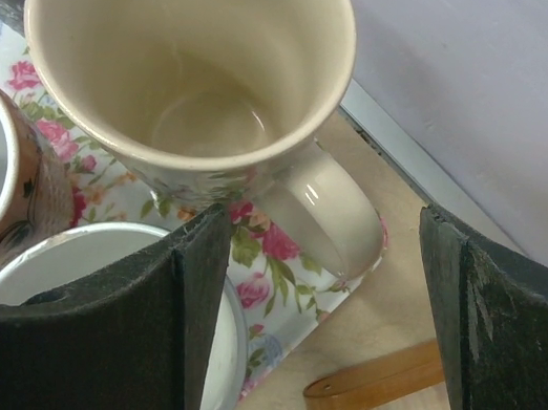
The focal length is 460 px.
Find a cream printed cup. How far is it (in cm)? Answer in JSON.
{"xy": [189, 21], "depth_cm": 17.3}
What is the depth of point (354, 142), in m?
0.285
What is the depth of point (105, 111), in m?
0.148
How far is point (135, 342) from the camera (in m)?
0.077
